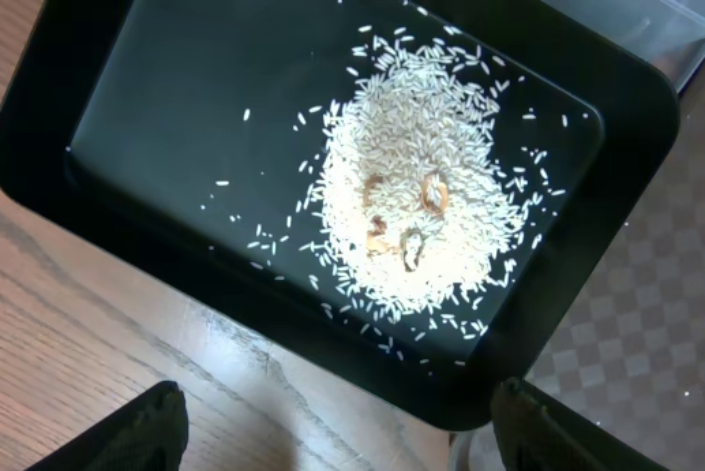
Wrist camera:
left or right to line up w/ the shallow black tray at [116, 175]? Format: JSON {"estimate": "left"}
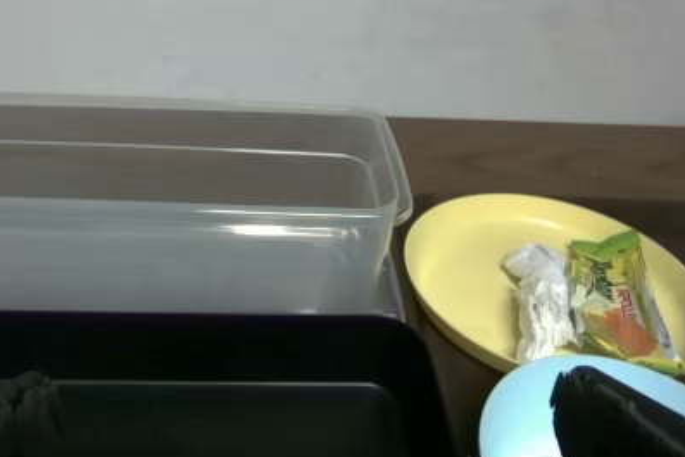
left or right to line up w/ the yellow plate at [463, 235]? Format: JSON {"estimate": "right"}
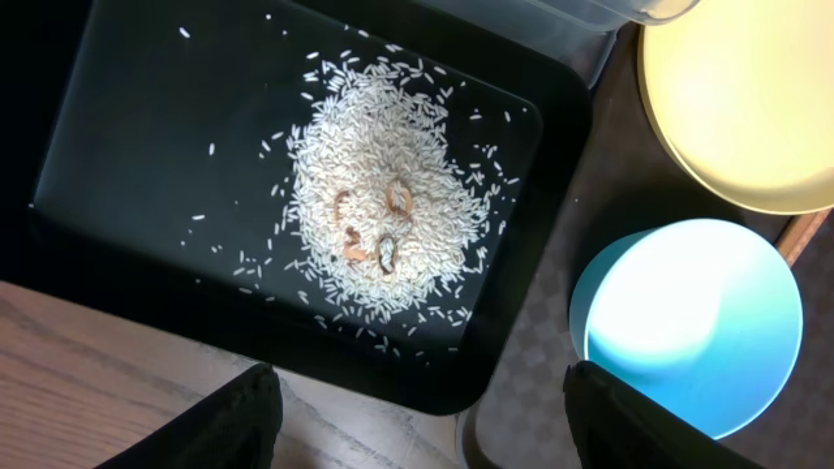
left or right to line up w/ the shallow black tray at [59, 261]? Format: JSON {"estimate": "left"}
